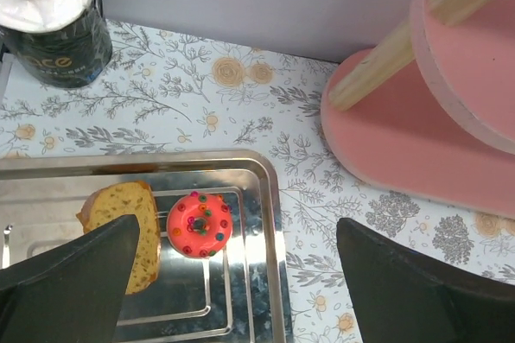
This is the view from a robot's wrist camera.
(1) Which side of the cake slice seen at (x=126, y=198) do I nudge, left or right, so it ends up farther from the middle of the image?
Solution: Right
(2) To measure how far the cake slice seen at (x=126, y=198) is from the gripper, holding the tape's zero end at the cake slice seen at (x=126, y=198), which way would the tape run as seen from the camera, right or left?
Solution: Right
